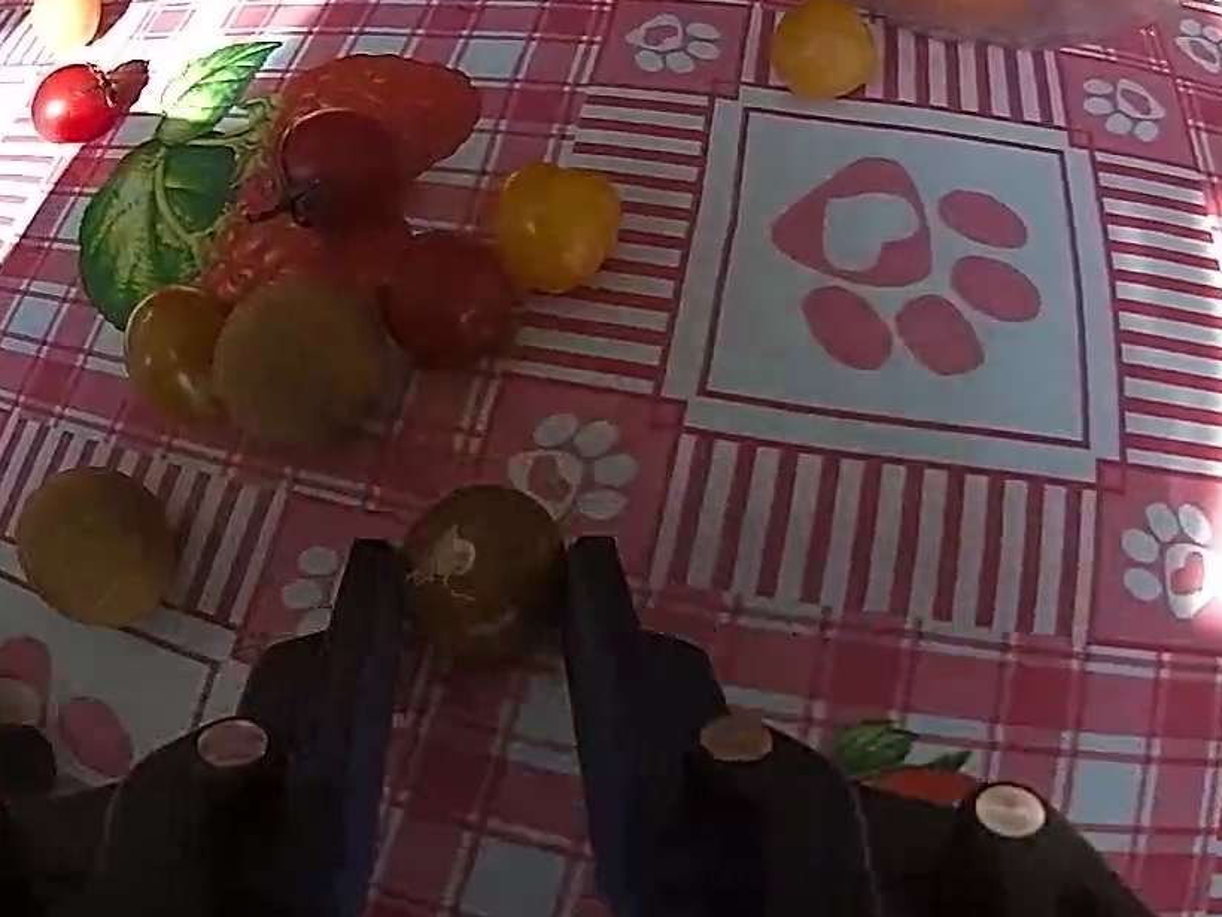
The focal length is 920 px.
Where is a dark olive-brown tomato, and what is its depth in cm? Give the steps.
Position in the image: (486, 582)
Endpoints: (482, 485), (482, 661)
Span in pixels = 661 - 485 = 176 px
Physical span: about 2.4 cm
Depth = focal length * physical span / span in pixels = 920 * 2.4 / 176 = 12.5 cm
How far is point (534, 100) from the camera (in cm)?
17.8
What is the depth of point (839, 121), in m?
0.16
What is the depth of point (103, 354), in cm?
17.0
